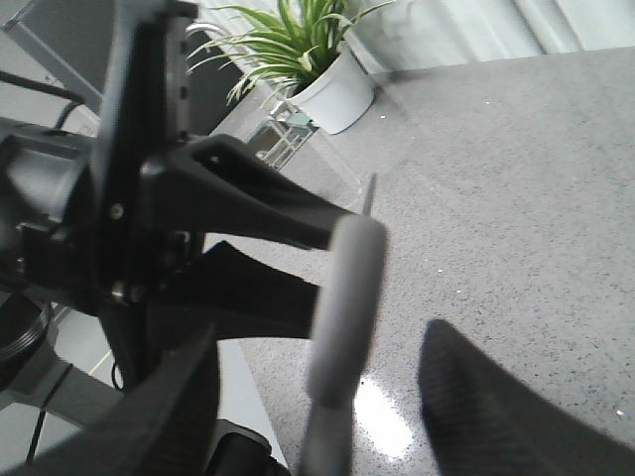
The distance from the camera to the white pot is 1048 mm.
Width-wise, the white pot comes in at 151 mm.
